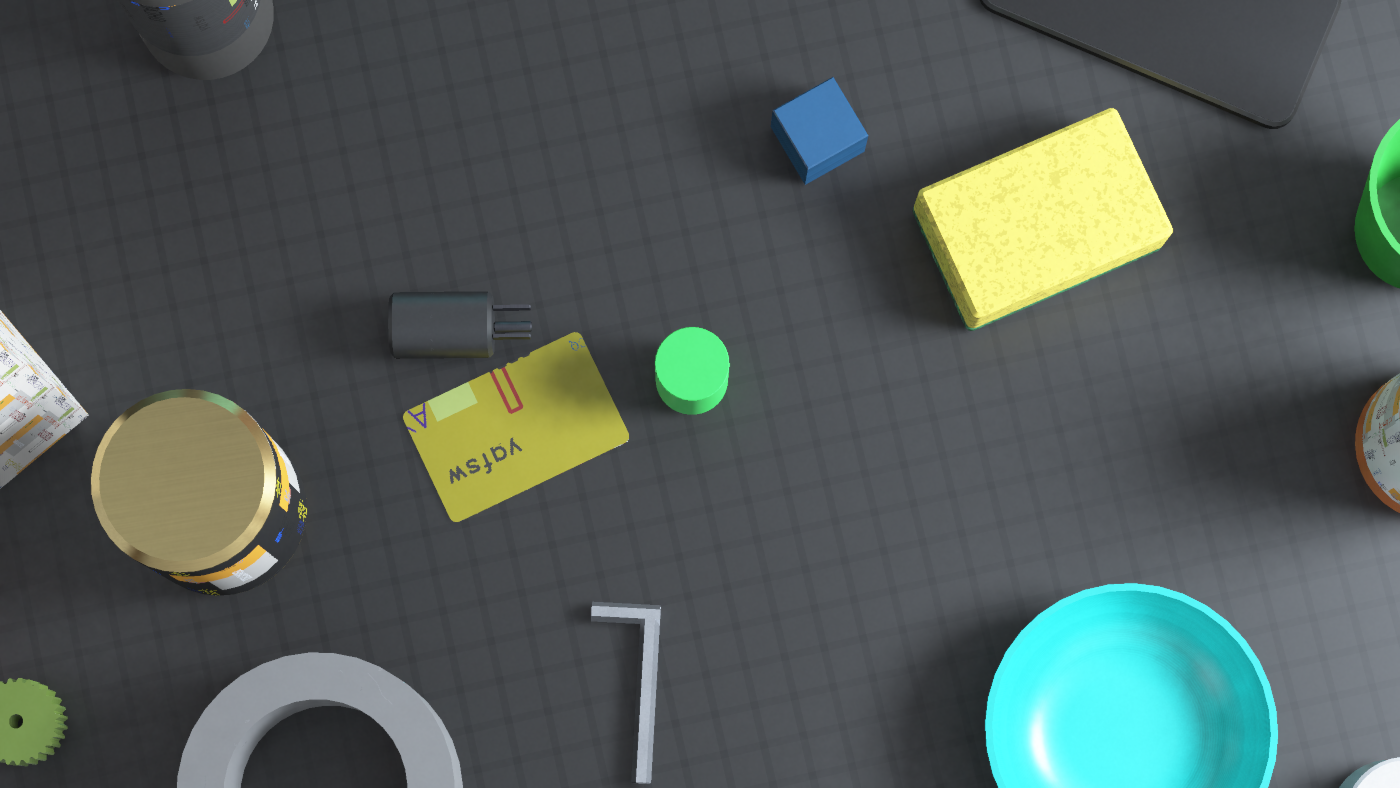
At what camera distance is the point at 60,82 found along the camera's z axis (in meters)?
1.353

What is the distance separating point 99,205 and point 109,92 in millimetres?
51

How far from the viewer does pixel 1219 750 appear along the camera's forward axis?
1.301m

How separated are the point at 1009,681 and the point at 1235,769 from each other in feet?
0.338

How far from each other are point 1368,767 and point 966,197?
0.296 m

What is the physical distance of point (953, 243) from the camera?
51.50 inches

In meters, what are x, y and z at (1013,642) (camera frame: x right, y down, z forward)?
(0.132, 0.105, 1.282)

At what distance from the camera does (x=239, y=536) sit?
1212mm

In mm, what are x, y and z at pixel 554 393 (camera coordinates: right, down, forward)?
(-64, 0, 1332)

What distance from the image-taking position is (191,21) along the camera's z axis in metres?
1.265

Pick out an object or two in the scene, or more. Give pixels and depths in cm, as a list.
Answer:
- card [516,427]: 132.9 cm
- gear [35,724]: 129.1 cm

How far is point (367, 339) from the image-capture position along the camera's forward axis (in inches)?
52.60

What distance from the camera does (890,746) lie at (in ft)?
4.297

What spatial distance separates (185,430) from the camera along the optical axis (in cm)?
121.8

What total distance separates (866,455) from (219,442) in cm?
28.7
